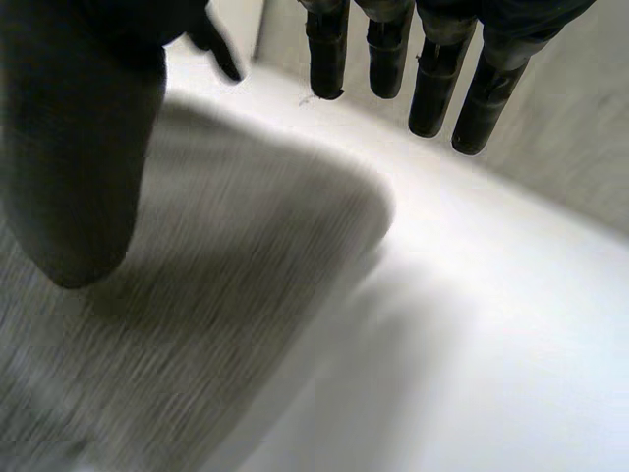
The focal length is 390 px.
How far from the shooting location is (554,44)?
513mm

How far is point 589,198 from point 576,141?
8.0cm

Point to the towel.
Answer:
(217,296)

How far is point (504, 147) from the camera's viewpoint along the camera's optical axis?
58.0cm

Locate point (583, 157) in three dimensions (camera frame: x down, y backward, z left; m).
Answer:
(-0.101, -0.518, -0.368)

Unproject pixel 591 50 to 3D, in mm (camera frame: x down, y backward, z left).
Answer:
(-233, -490, -358)

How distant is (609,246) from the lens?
48.1cm

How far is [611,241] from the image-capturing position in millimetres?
496

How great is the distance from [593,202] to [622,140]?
0.084m

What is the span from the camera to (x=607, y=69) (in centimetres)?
48.3

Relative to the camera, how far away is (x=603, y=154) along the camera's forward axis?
50.3 centimetres

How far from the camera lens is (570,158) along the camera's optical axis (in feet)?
1.734

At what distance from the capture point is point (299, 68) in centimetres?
81.0

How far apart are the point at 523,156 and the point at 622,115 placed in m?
0.121
